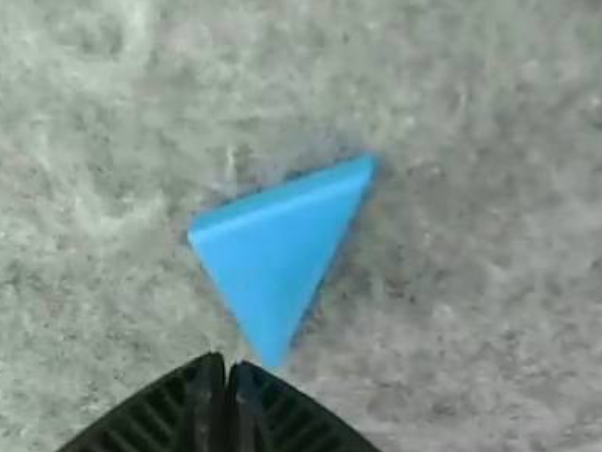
how far apart the blue triangle at column 285, row 245 and pixel column 44, row 163
Give it in millimeters. Just the number. Answer: 49
From the viewpoint of this shot, is the blue triangle at column 285, row 245 under 200 millimetres away? True or false? Answer: True.
the depth at pixel column 427, row 172, in millimeters? Just the number. Answer: 124
How far into the scene is pixel column 599, row 81, counting from the camera, in millimeters? Just the number. Answer: 113
Calculate the distance from pixel column 132, row 70 to pixel column 478, row 299. Give it in millimeters. Just the number. Answer: 76
How far is pixel column 599, row 81 away from pixel column 593, row 177, in millimeters? Just the number. Answer: 16
From the camera, how far is pixel column 62, row 33, in millimeters? Just the number. Answer: 118
